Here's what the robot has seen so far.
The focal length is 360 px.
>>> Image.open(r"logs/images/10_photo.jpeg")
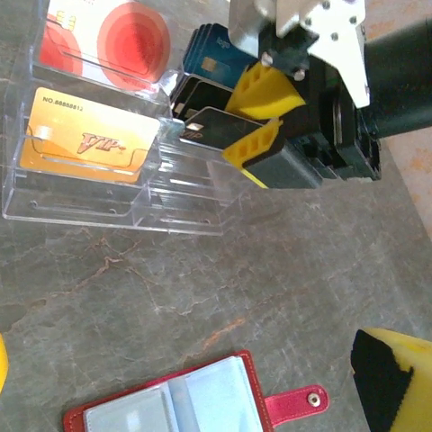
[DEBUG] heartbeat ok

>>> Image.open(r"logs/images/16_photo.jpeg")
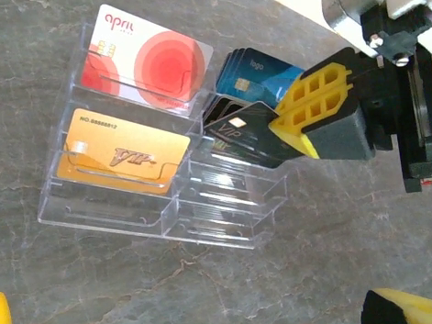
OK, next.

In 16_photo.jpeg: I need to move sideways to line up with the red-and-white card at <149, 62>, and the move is 1 inch left.
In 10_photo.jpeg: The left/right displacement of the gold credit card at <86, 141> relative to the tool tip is 2 inches left.
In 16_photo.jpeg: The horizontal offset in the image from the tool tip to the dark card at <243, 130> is 2 inches right.
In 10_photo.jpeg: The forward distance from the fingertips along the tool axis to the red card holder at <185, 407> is 4 inches.
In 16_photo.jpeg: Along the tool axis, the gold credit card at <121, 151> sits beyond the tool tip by 7 inches.
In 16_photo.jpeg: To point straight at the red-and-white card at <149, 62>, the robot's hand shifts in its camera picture up.
